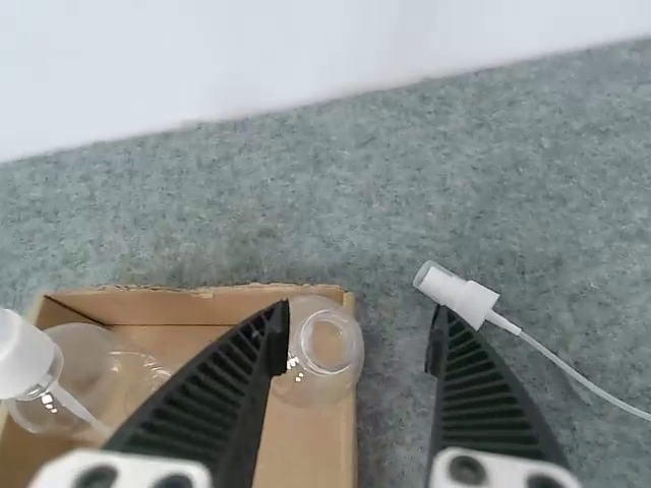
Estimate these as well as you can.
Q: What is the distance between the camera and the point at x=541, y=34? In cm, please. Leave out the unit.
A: 43.7
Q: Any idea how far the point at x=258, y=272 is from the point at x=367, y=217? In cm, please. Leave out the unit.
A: 10.7
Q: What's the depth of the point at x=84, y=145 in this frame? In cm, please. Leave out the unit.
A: 46.2
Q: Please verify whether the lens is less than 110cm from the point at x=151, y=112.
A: Yes
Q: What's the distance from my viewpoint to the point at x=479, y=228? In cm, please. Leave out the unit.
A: 39.3
